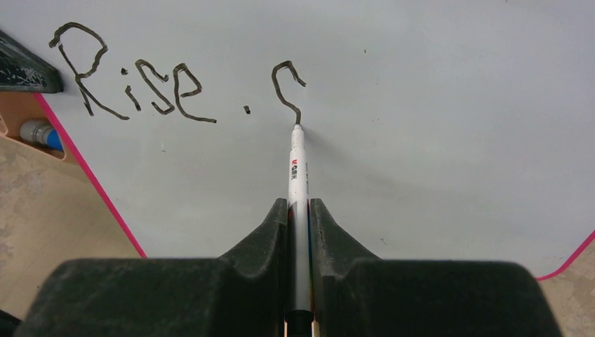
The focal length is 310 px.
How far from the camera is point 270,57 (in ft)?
0.554

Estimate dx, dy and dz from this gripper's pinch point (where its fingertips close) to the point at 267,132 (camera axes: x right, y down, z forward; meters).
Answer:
(-0.022, -0.042, 0.051)

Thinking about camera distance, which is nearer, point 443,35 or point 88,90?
point 443,35

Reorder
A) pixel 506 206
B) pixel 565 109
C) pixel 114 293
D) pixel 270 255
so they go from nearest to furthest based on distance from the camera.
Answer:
1. pixel 114 293
2. pixel 270 255
3. pixel 565 109
4. pixel 506 206

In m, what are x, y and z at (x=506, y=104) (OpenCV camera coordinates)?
(0.123, -0.041, 0.182)

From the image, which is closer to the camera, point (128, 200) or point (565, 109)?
point (565, 109)

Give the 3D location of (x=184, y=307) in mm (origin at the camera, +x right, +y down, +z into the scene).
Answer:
(-12, 14, 31)

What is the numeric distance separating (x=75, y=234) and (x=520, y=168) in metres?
0.470

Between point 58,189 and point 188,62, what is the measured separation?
33.5 centimetres

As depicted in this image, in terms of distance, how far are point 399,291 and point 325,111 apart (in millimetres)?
166

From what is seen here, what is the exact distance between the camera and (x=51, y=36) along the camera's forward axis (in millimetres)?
165

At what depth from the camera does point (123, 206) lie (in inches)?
9.90

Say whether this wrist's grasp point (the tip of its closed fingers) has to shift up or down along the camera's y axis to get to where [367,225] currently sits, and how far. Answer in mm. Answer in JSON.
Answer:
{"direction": "down", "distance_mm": 29}

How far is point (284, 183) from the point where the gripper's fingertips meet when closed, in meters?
0.080

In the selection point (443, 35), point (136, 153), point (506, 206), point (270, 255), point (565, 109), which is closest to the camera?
point (270, 255)

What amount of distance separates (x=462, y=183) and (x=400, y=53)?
4.44 inches

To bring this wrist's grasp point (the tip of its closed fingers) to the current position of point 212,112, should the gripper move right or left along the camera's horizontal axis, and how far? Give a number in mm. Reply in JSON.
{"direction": "left", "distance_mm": 56}

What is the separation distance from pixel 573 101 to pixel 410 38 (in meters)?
0.110

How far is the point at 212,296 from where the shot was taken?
1.23 inches

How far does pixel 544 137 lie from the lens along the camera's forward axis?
0.196m

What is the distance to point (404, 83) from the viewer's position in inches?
6.92

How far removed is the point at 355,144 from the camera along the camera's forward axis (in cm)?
20.4

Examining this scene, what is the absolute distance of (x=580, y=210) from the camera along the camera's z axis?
0.239m

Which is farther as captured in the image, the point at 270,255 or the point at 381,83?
the point at 381,83

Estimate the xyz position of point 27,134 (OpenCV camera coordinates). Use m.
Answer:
(-0.331, -0.047, 0.361)

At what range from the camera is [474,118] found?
18.8 cm

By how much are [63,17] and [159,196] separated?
0.430 feet
